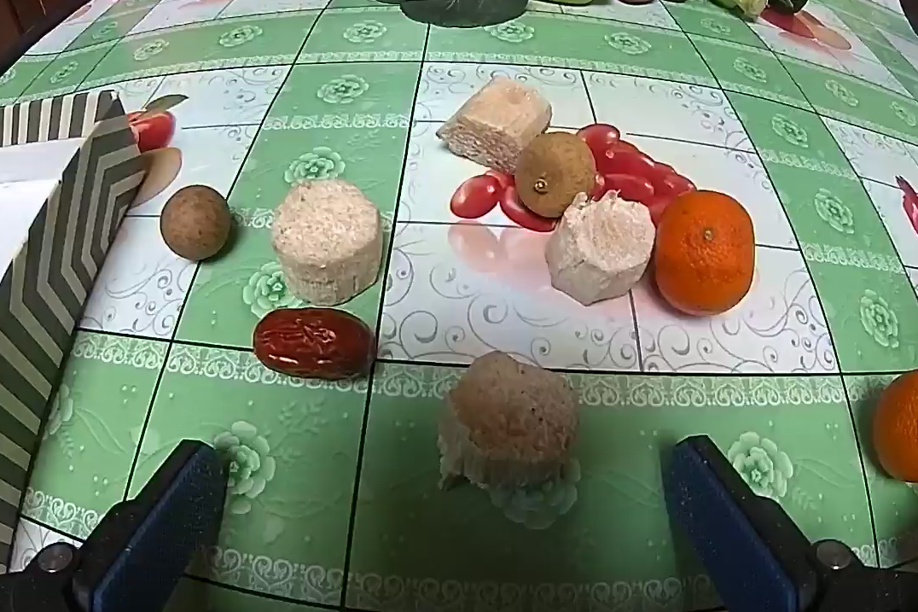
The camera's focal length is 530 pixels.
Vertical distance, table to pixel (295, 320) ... 1.6cm
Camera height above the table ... 11.4cm
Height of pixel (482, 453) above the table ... 1.5cm
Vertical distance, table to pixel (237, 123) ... 0.0cm
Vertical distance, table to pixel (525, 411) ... 1.6cm
